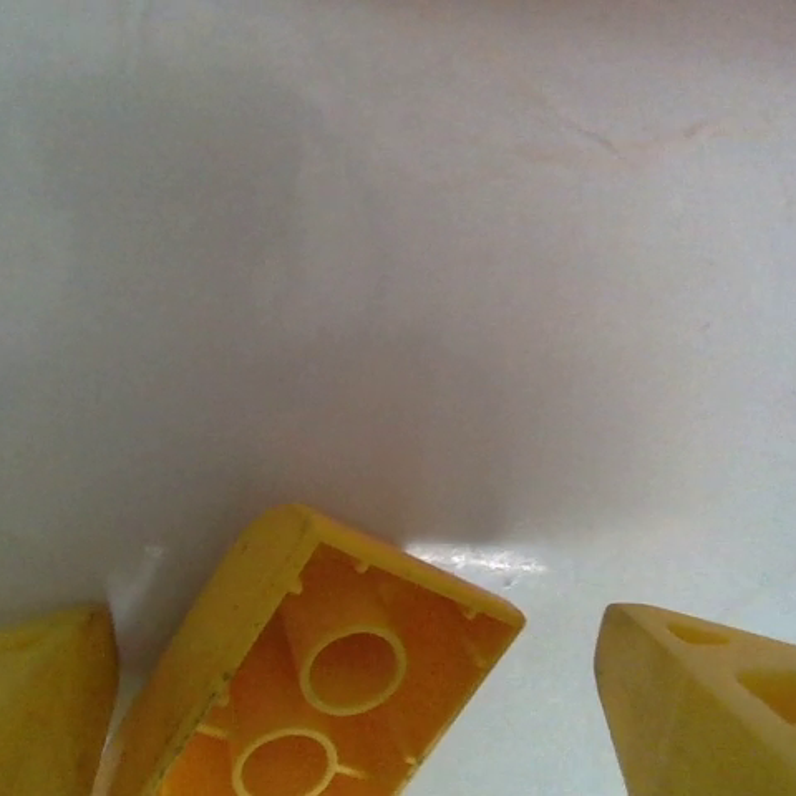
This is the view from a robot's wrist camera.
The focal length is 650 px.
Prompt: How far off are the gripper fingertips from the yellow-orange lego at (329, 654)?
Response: ~0.6 inches.

